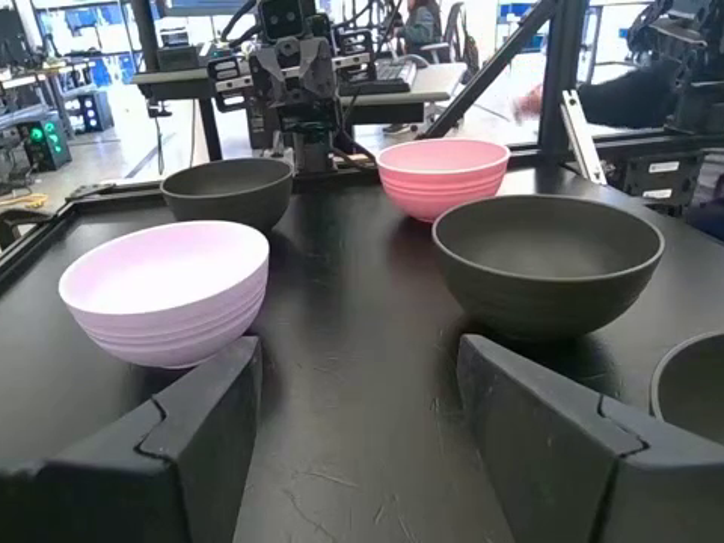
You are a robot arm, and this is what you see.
In the approach direction, what's the distance between the fingertips and the lavender bowl seen at [166, 291]? The gripper's remaining advance to be level with the lavender bowl seen at [166, 291] is 291 millimetres.
how far left-right is the lavender bowl seen at [166, 291] relative to the hand Seen from the wrist camera, the lavender bowl seen at [166, 291] is offset from the fingertips by 140 millimetres to the left.
